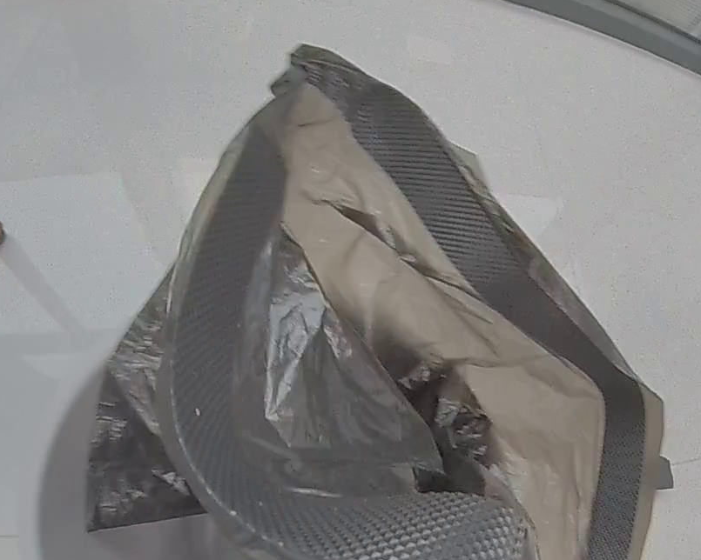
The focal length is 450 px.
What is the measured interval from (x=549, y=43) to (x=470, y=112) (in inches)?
13.23

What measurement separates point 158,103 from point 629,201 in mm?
691

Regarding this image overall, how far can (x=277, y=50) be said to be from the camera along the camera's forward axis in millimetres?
667

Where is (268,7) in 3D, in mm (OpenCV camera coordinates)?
(-153, -444, 720)

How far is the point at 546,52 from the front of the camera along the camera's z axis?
78.5cm

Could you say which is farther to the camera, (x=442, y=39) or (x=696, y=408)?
(x=442, y=39)

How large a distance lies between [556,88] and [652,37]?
427 millimetres

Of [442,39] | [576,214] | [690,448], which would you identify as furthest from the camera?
[442,39]

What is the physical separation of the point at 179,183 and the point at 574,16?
87.0 centimetres

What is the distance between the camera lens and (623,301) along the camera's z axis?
0.531m

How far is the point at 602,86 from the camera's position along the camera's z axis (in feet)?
2.516

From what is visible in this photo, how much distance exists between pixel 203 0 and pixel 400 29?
1.067 feet

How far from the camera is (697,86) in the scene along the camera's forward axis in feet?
2.880

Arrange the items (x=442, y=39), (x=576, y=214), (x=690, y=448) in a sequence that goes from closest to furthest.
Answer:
(x=690, y=448) → (x=576, y=214) → (x=442, y=39)

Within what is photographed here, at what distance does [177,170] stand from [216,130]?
0.075m

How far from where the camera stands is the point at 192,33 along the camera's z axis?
670mm

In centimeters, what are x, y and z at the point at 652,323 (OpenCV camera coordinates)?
(40.7, 4.7, 52.1)

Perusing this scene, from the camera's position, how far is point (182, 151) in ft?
1.841

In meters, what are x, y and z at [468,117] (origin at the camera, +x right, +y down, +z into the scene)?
(0.164, -0.246, 0.652)

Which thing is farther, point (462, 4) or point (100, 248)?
point (462, 4)

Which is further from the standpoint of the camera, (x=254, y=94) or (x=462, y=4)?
(x=462, y=4)

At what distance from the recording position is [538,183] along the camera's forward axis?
0.607 metres

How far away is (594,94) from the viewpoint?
747 mm
